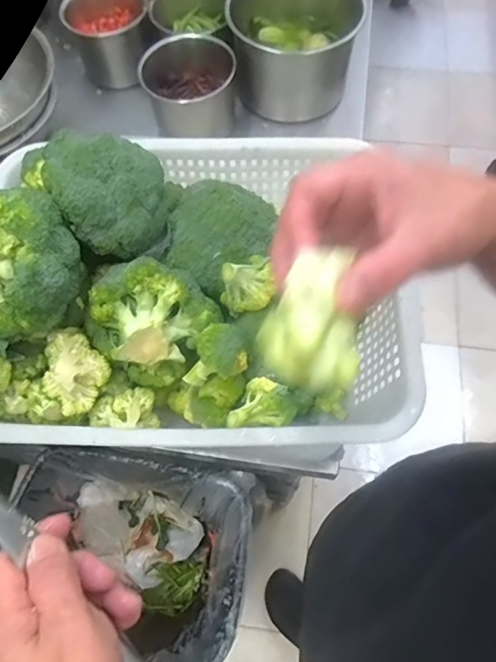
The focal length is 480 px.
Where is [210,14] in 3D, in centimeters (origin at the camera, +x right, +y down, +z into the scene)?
(-5.4, -45.7, 69.4)

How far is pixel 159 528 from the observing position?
944 mm

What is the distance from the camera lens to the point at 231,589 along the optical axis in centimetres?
73.5

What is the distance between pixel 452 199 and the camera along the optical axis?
0.247 meters

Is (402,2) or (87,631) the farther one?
(402,2)

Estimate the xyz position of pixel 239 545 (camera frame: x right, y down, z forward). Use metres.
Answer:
(-0.013, 0.341, 0.750)

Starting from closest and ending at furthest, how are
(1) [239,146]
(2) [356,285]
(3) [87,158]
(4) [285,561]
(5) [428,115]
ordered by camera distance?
1. (2) [356,285]
2. (3) [87,158]
3. (1) [239,146]
4. (4) [285,561]
5. (5) [428,115]

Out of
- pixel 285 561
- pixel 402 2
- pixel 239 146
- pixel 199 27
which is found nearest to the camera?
pixel 239 146

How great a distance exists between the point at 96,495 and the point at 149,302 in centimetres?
72.5

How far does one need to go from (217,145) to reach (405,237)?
289 millimetres

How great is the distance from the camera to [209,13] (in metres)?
0.690

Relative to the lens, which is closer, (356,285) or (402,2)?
(356,285)

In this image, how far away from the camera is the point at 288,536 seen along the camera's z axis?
4.028 ft

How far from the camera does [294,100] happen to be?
28.24 inches

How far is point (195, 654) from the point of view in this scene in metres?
0.745

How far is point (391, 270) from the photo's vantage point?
0.766 ft

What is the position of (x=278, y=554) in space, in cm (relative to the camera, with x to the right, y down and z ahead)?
(7.6, 56.4, 119.1)

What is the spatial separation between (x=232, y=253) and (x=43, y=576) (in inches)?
10.84

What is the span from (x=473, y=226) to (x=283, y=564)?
3.709 ft

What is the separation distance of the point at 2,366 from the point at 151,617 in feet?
2.485

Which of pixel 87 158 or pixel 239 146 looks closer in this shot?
pixel 87 158

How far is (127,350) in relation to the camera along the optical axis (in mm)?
382

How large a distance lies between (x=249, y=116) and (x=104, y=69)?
22.4 cm
